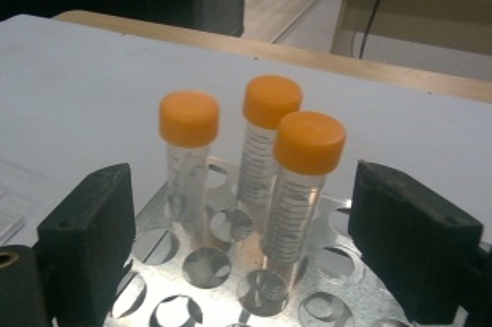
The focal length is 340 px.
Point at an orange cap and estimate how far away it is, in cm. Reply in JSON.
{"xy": [189, 108], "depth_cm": 11.5}
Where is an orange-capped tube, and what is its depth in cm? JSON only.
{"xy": [312, 136], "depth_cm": 10.2}
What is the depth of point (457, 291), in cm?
7.6
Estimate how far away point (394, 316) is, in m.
0.117
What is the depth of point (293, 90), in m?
0.123
